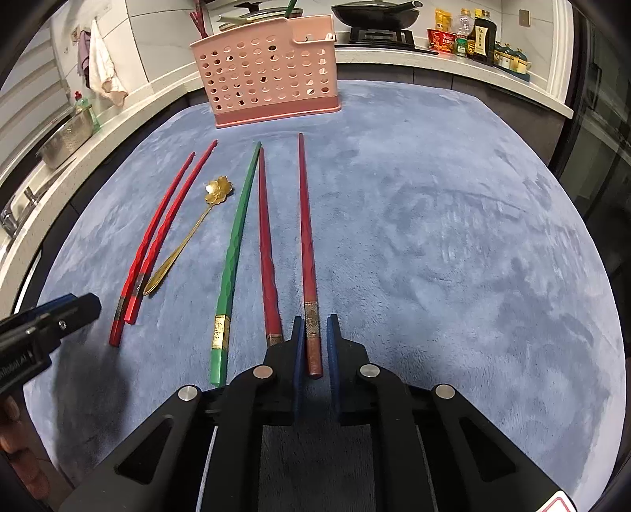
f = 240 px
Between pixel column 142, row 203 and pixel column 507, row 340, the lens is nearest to pixel column 507, row 340.
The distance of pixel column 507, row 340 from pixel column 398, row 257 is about 8.7 centimetres.
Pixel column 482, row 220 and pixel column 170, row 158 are 37.1 centimetres apart.
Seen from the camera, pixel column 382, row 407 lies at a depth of 6.0 centimetres.
